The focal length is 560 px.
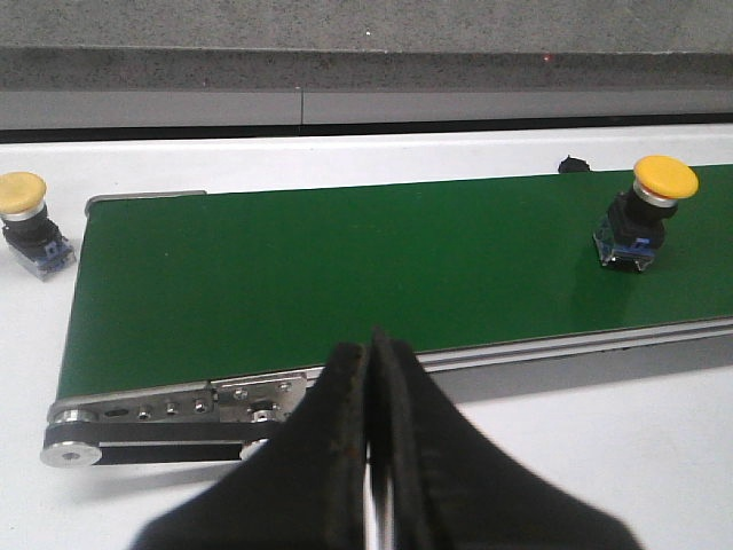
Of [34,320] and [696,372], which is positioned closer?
[34,320]

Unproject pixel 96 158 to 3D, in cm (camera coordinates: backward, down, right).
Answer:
(-51.3, -8.2, -24.5)

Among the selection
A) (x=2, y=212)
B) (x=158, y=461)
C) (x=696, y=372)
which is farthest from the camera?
(x=696, y=372)

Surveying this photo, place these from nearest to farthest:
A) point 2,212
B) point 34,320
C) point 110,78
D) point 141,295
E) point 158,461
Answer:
point 158,461, point 141,295, point 2,212, point 34,320, point 110,78

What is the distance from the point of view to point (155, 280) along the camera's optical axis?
34.5 centimetres

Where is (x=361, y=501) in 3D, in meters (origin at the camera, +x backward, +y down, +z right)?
(-0.070, 0.031, -0.001)

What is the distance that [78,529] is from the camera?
0.31 meters

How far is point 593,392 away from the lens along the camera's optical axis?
0.40 meters

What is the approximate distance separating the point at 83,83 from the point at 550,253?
1.346ft

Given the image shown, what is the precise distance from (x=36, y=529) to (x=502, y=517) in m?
0.34

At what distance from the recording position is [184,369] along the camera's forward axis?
30.5 cm

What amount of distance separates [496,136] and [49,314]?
44.6 cm

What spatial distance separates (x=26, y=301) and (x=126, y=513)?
0.580 ft

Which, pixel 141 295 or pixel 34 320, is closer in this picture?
pixel 141 295

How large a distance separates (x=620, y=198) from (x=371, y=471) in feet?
1.07

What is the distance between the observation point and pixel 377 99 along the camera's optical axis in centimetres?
55.9

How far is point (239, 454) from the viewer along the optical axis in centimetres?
31.7

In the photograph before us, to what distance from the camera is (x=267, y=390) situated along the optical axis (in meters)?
0.31

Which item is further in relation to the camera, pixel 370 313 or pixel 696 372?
pixel 696 372

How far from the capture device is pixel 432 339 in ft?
1.10

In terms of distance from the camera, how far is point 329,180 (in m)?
0.53

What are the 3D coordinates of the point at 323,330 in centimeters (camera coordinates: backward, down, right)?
(-33.2, 4.8, -2.6)

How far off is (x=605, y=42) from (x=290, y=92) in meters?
0.32
